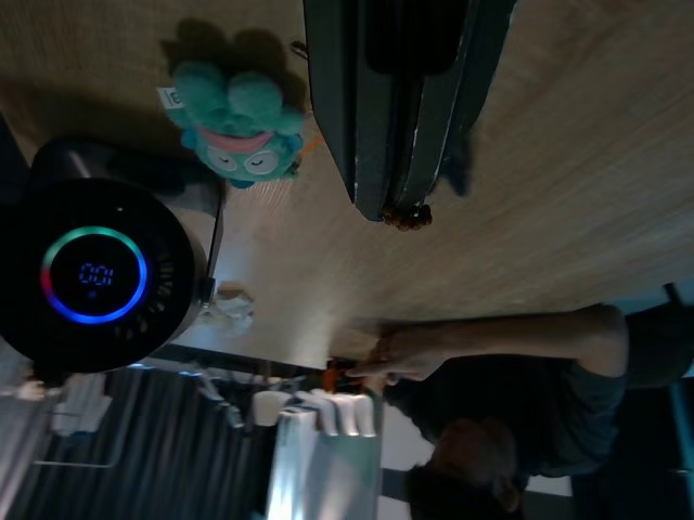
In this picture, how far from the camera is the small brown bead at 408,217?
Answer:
About 0.094 m
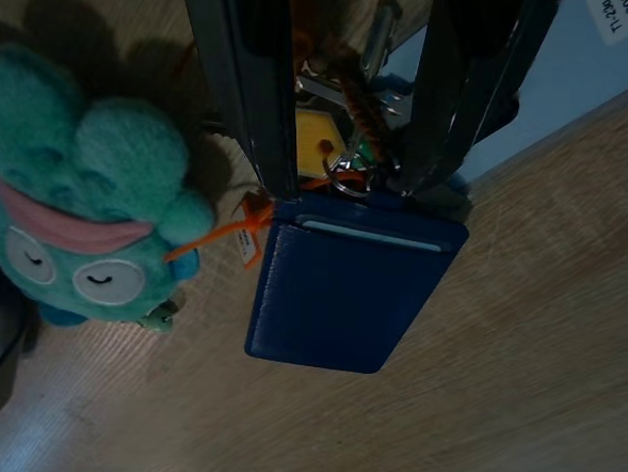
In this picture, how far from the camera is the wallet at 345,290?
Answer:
About 0.167 m
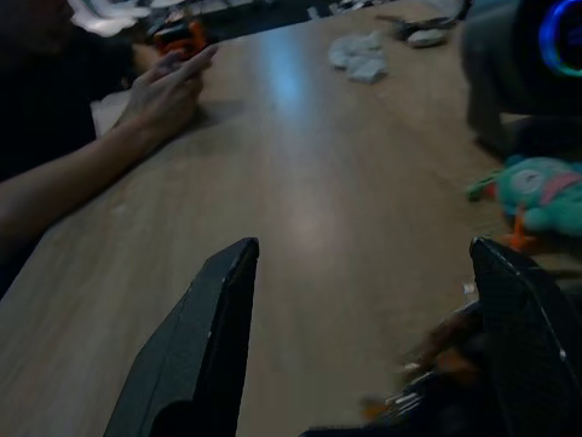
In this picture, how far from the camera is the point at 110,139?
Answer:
About 0.636 m
